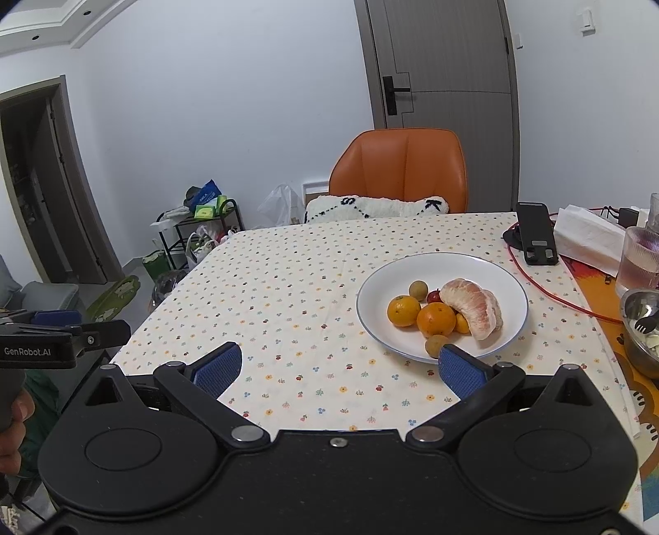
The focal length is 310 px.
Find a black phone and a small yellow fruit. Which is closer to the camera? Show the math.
Black phone: at (536, 229), depth ≈ 44.2 cm
Small yellow fruit: at (403, 309), depth ≈ 34.4 cm
Comparison: 34.4 < 44.2
Closer to the camera: small yellow fruit
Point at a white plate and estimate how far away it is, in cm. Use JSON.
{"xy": [433, 268], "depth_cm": 42.4}
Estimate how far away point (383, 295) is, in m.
0.40
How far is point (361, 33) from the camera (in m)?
1.36
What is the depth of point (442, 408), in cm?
26.1
